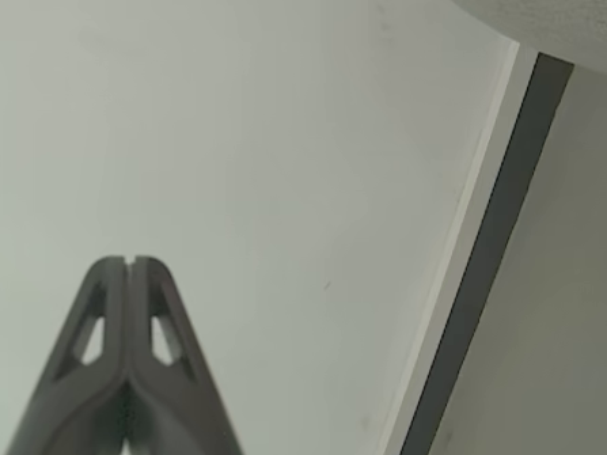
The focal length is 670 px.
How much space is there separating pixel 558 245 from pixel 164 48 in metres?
0.449

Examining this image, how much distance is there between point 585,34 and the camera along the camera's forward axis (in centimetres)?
30.1

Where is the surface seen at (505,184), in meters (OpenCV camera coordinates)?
(0.207, -0.046, 0.775)

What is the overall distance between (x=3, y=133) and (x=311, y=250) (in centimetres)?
35.2

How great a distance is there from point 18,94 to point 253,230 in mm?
283

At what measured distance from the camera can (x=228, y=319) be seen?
76.3 centimetres

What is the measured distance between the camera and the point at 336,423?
0.873 m

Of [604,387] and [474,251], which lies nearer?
[604,387]

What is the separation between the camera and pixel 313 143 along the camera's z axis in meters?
0.699

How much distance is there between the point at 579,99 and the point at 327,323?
346mm

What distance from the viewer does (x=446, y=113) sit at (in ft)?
2.392

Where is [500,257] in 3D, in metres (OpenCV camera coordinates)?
(0.214, 0.034, 0.823)

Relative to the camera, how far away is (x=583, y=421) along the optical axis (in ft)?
2.324

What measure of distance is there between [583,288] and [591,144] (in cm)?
14.0

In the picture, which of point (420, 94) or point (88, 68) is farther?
point (420, 94)

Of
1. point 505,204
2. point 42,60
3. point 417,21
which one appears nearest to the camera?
point 42,60

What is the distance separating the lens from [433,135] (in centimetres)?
73.6

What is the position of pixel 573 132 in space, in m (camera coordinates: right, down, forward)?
(0.262, -0.095, 0.745)

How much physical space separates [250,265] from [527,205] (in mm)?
310

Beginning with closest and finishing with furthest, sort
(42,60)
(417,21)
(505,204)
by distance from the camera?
(42,60) < (417,21) < (505,204)

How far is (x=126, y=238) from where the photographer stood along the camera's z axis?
680mm

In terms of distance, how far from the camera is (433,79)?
70.8cm
